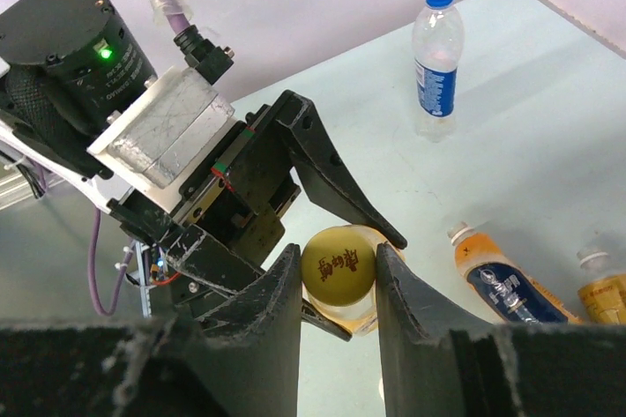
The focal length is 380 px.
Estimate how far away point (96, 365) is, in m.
0.032
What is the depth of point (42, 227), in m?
0.652
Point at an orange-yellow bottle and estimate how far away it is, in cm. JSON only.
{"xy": [510, 293], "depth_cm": 40.2}
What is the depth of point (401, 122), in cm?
62.5
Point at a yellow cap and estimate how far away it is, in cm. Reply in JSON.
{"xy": [337, 263], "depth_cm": 13.2}
